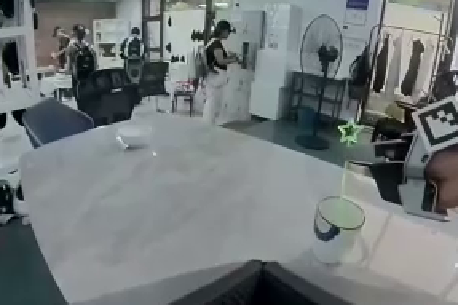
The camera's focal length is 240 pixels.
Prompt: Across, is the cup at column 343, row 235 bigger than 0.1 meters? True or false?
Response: False

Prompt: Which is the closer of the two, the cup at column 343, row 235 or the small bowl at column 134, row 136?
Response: The cup is closer to the camera.

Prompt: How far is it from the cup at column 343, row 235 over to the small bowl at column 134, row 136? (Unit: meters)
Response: It comes to 0.630 meters.

